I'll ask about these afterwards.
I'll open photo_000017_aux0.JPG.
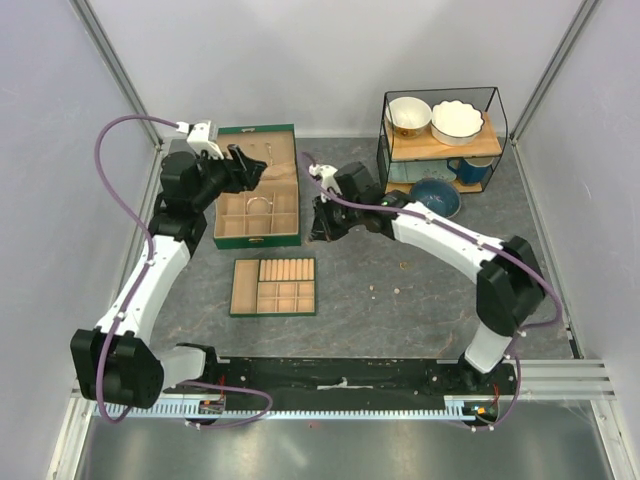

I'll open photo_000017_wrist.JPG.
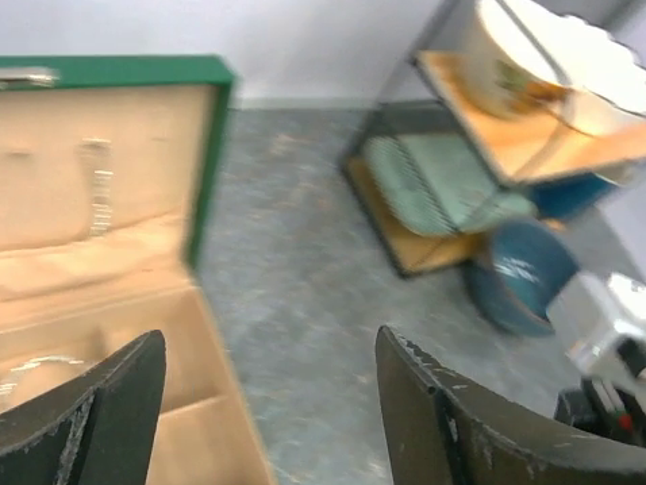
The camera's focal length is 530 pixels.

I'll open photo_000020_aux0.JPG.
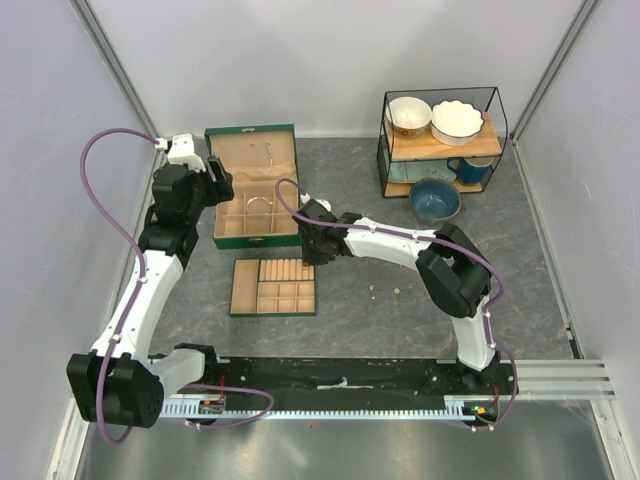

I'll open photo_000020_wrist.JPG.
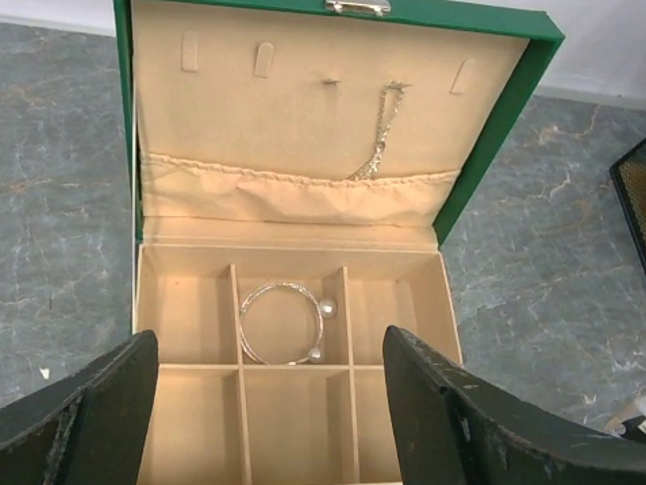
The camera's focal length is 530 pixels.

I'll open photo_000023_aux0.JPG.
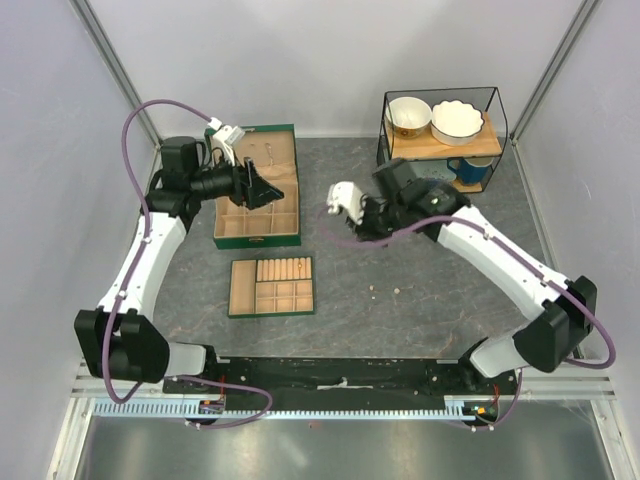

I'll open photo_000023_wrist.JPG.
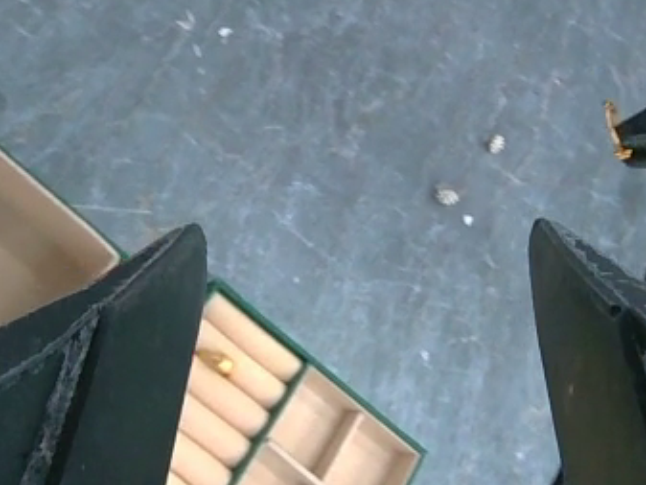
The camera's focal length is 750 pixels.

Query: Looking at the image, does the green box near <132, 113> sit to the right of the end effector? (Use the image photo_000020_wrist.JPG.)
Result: nope
